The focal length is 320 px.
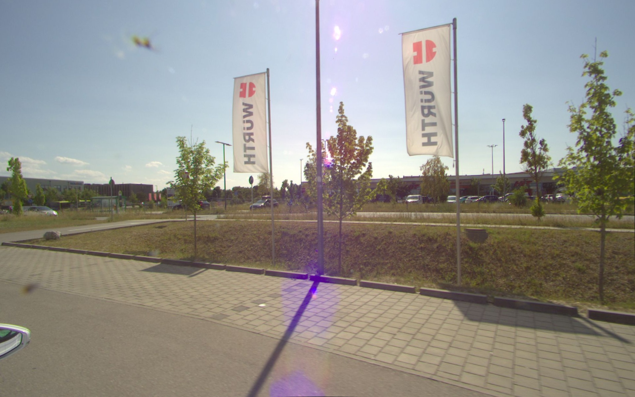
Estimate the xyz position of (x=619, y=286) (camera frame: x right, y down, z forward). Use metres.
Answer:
(8.09, 2.12, 8.71)

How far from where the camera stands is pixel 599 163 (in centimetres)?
770

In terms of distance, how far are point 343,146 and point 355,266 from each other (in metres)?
4.56

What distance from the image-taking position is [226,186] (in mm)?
33881

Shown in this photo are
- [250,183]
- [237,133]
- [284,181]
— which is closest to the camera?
[237,133]

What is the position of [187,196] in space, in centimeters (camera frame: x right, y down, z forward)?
(-507, -32, 1258)

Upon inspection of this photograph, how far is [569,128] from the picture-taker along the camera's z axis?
7991 mm

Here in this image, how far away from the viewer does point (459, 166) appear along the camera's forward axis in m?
9.83

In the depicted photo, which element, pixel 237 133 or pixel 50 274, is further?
pixel 237 133

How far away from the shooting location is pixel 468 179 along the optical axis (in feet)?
257

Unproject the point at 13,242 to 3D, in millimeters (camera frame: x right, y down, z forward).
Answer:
(-11445, 1358, 12209)

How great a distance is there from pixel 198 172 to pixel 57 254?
5.16m

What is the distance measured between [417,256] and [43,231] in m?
18.1

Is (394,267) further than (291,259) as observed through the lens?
No

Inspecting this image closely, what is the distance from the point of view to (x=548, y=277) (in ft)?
31.3

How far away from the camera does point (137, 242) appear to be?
1425 cm

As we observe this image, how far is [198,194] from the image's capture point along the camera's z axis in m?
13.3

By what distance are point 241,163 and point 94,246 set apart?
5.98 meters

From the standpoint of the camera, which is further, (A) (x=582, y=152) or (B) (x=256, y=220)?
(B) (x=256, y=220)

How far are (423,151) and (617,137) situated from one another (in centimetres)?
454

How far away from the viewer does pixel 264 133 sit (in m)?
13.2

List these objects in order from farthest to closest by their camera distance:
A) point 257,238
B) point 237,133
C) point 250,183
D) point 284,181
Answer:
point 284,181, point 250,183, point 257,238, point 237,133

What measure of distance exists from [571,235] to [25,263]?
16.5 meters
